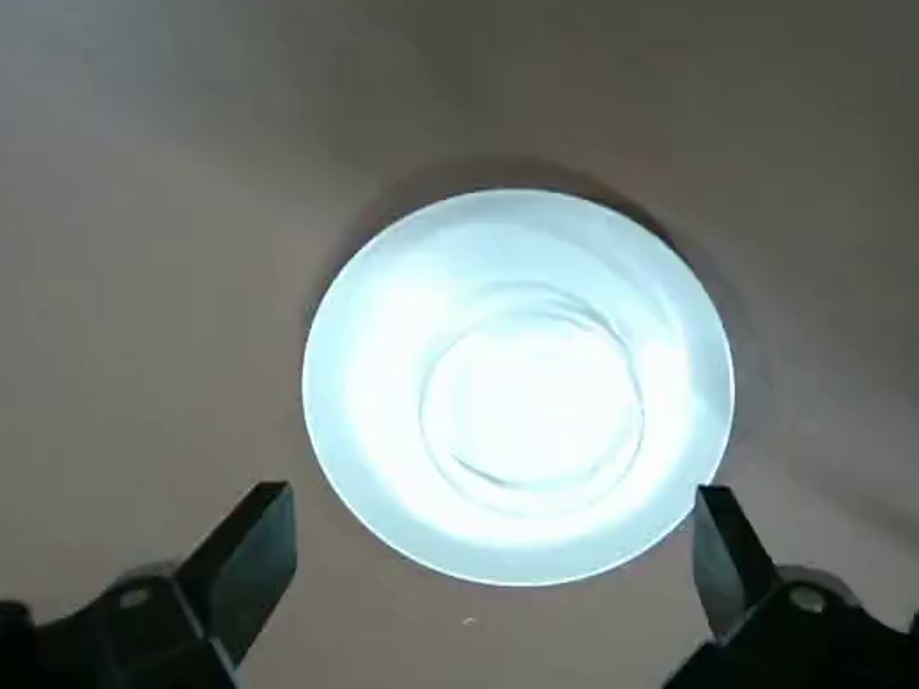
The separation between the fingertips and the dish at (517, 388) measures 6 inches.
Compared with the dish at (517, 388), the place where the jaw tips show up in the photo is lower.
